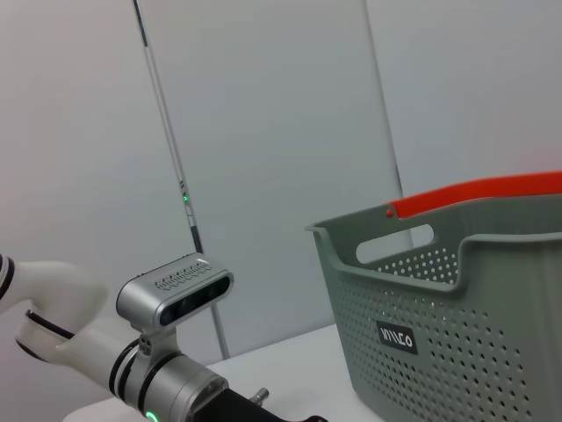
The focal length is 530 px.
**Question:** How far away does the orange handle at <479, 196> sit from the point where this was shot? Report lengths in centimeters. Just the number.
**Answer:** 66.3

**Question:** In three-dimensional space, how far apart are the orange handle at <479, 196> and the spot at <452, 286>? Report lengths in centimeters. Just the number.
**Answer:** 33.3

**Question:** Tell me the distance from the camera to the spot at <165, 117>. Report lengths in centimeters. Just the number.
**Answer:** 79.0

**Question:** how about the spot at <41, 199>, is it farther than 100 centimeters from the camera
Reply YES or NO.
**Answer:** NO

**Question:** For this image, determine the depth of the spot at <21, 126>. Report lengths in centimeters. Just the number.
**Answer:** 73.9

